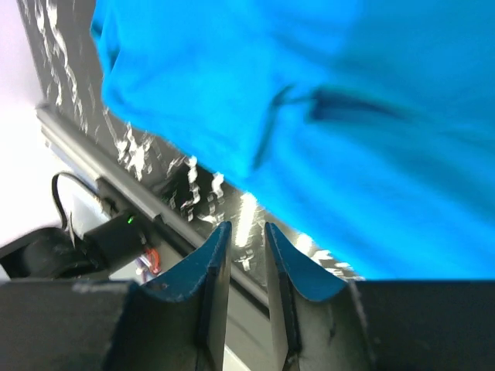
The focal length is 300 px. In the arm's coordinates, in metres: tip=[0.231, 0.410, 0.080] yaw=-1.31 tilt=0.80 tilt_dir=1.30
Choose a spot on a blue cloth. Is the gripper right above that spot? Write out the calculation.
Blue cloth: pixel (346, 111)
Going straight down, the gripper lands at: (314, 183)
Error right in the picture ≈ 0.015 m
Error up in the picture ≈ 0.049 m
Picture right, in the arm's axes = (cos(yaw), sin(yaw)) = (cos(-1.31), sin(-1.31)) = (0.258, -0.966)
Picture up, in the arm's axes = (-sin(yaw), cos(yaw)) = (0.966, 0.258)
Move = error right × picture right + error up × picture up = 0.015 × (0.258, -0.966) + 0.049 × (0.966, 0.258) = (0.051, -0.002) m
Target = tip + move = (0.231, 0.410) + (0.051, -0.002) = (0.282, 0.408) m
Length of the move = √(0.051² + (-0.002)²) = 0.051 m
Lined up (within 0.02 m)? 0.051 ≥ 0.02, so no
